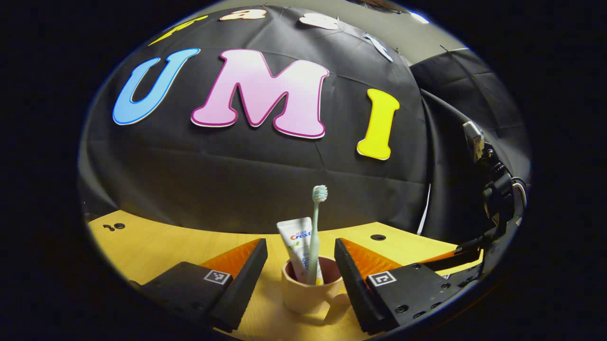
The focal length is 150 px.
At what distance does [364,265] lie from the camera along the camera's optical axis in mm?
85

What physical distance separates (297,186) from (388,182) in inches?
14.60

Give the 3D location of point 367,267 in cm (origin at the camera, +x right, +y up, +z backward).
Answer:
(4.5, -7.4, -8.2)

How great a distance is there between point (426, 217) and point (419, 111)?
670 mm

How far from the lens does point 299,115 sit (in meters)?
0.38

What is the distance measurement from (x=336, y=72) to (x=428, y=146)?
2.181ft

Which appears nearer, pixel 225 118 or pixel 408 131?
pixel 225 118

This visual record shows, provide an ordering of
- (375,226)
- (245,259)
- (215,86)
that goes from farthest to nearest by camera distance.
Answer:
1. (375,226)
2. (215,86)
3. (245,259)

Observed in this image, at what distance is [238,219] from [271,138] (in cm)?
27.0

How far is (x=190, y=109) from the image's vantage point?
0.904ft

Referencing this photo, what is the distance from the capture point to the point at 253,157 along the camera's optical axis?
0.37 meters

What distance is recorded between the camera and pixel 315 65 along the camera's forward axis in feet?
1.24

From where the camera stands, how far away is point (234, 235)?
37.7 cm

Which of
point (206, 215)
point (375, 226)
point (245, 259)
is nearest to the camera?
point (245, 259)

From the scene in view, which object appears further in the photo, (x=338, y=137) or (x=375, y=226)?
(x=375, y=226)

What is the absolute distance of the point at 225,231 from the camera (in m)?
0.38

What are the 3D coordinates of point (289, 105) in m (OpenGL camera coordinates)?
(-0.037, 0.214, -0.371)

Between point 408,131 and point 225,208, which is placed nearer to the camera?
point 225,208

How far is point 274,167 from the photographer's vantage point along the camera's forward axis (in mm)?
391

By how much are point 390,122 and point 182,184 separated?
74.3 centimetres

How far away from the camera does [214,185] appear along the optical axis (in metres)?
0.34

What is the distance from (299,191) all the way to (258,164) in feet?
0.47

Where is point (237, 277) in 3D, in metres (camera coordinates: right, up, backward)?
(-0.042, -0.074, -0.069)
